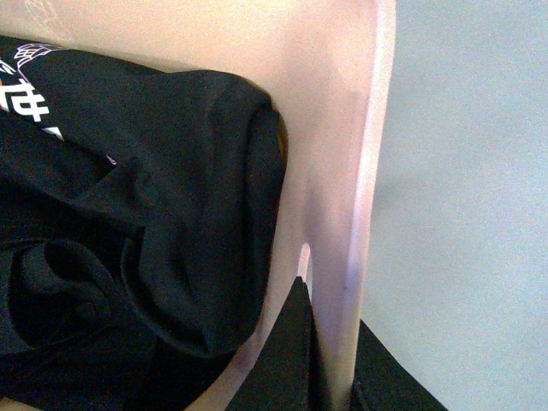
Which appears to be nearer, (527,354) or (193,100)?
(193,100)

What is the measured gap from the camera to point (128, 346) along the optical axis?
234 millimetres

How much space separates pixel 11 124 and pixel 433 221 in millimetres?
329

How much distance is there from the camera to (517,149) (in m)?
0.301

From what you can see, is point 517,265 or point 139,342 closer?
point 139,342

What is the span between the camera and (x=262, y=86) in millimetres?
188

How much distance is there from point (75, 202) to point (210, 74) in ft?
0.388

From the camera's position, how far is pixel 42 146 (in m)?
0.223

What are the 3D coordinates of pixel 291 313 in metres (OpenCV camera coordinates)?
(0.004, 0.024, 0.078)

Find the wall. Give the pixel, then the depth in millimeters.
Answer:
(364,171), 64 millimeters

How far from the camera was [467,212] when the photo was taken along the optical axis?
300 mm

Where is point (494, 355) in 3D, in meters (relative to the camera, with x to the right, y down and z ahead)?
(0.197, 0.131, 0.302)

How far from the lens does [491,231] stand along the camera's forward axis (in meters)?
0.301

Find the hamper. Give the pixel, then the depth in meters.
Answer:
(129, 215), 0.217 meters

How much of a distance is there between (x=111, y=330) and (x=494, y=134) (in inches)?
13.79

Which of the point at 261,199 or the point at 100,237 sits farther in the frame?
the point at 100,237

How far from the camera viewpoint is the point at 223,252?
19.3 cm

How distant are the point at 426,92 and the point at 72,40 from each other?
275 millimetres

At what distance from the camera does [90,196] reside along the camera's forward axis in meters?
0.214
